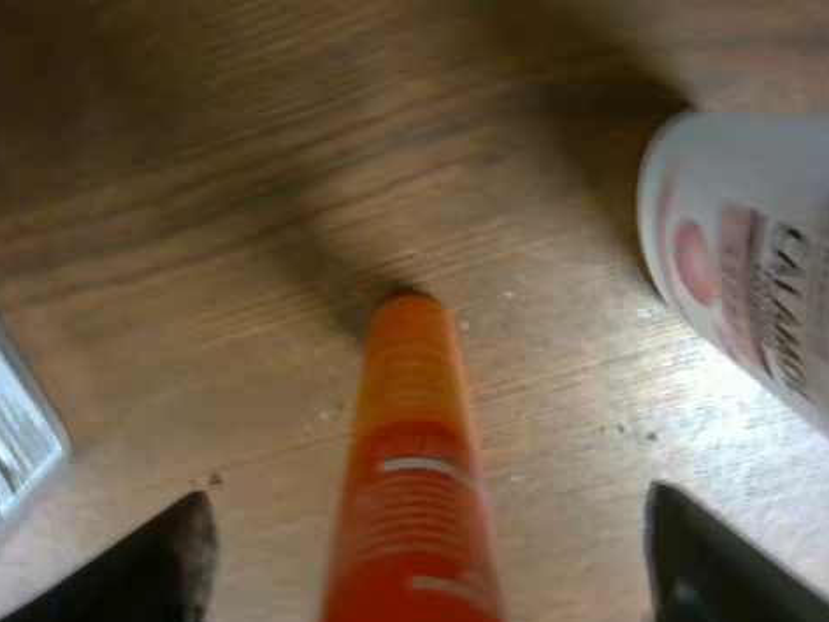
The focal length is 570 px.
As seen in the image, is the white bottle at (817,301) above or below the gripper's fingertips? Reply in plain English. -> The white bottle at (817,301) appears above the gripper's fingertips in the image.
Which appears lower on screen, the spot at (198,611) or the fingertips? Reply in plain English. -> In the image, the spot at (198,611) appears lower than the fingertips.
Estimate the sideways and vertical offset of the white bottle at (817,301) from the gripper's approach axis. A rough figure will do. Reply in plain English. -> Shift 66 millimetres right and 36 millimetres up.
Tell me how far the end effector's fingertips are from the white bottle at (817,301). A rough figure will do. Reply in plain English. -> roughly 75 millimetres
